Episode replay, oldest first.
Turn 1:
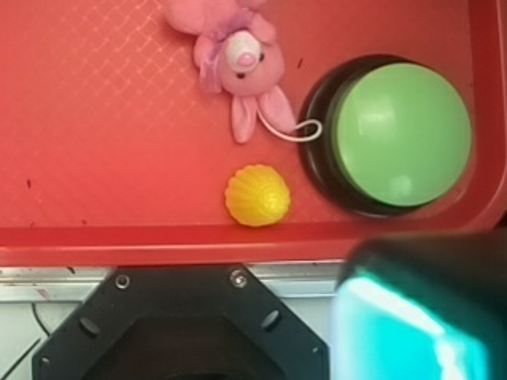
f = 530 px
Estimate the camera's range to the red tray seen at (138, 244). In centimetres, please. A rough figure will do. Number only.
29
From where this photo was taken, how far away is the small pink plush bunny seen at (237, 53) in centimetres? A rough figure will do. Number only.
28
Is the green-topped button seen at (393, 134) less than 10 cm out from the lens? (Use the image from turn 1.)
no
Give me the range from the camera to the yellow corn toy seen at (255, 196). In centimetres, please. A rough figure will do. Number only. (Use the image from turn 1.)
30
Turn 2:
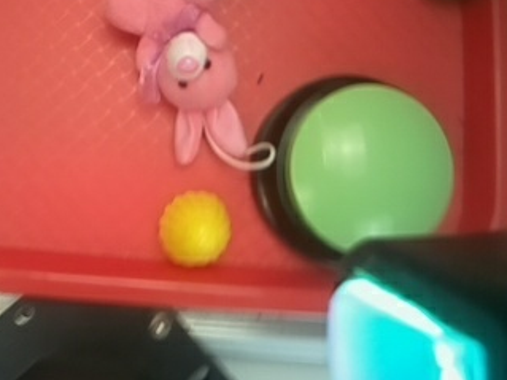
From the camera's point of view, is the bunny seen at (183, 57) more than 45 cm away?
no
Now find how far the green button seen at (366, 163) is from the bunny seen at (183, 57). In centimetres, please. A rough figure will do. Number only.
10
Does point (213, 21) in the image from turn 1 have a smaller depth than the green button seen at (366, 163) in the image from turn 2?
no
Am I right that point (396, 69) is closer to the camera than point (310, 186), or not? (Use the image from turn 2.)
no
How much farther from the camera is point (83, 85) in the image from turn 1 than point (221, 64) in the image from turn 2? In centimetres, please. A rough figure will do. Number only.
4
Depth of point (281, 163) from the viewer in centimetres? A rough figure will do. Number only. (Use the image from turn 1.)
32
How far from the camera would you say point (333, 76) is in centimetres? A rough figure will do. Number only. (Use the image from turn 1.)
32
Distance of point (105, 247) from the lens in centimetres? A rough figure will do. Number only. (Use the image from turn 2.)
26
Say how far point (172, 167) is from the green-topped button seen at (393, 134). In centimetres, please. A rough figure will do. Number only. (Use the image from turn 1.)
12
